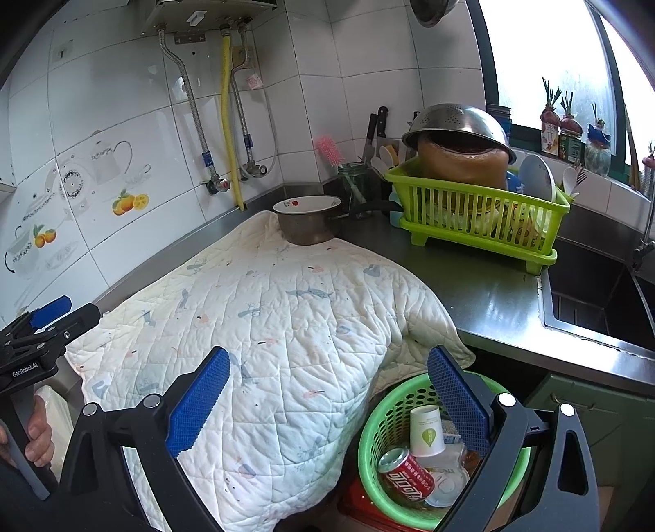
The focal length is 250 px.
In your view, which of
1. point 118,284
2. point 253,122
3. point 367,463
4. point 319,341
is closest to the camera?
point 367,463

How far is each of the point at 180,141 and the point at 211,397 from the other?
0.663 meters

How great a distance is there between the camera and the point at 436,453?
0.323m

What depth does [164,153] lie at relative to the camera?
1.576 ft

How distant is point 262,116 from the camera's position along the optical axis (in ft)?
2.175

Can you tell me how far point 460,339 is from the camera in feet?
1.225

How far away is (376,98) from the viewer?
0.673 m

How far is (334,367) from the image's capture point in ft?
1.131

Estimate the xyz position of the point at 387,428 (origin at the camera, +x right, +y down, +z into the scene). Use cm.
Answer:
(10.7, 26.3, 37.9)

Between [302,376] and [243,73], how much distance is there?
2.675 ft

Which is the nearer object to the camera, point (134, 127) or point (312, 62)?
point (134, 127)

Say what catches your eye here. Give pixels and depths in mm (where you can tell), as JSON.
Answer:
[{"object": "green basket", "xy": [409, 413]}, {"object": "red soda can", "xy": [405, 479], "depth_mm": 300}, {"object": "white paper cup", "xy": [427, 430], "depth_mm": 345}, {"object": "pot", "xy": [307, 223], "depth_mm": 624}, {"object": "lime dish rack", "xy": [479, 221], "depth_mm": 458}, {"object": "quilted mat", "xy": [266, 327], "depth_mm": 433}]

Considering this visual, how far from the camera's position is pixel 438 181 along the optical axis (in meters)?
0.448

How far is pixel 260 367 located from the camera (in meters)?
0.363

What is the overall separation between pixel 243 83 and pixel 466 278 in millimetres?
804

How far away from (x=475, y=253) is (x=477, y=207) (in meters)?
0.131

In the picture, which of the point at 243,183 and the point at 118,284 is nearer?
the point at 118,284

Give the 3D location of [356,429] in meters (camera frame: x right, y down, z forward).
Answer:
(0.057, 0.286, 0.415)
